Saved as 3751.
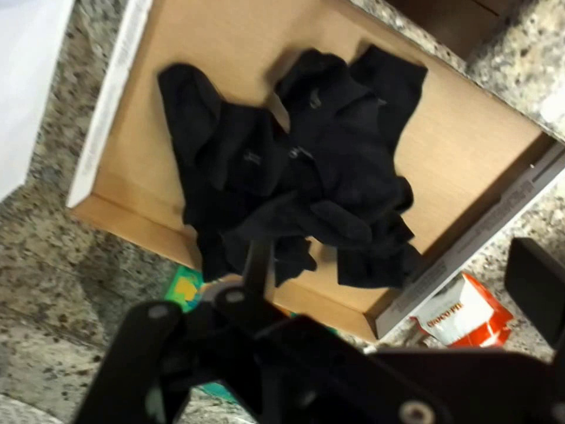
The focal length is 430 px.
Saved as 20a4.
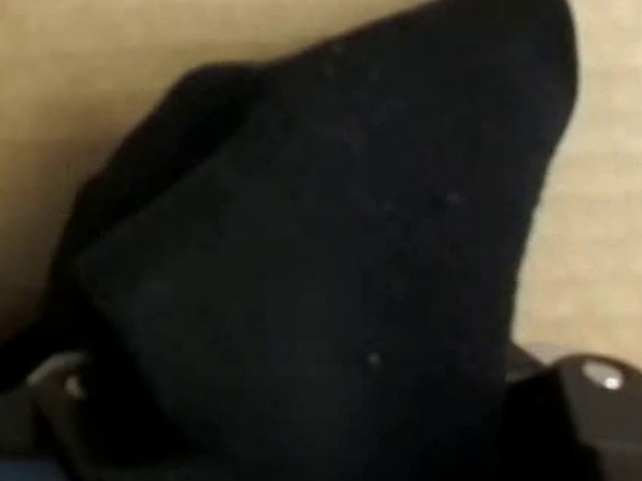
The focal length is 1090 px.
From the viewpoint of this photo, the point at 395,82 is 14.2 cm away.
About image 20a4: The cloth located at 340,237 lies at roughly 13.5 cm from the camera.
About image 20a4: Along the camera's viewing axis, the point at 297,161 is 13.4 cm out.
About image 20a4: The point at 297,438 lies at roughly 12.8 cm from the camera.
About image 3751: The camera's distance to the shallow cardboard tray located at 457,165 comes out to 43.5 cm.
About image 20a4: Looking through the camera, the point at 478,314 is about 14.8 cm away.
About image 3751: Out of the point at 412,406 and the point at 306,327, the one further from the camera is the point at 306,327.
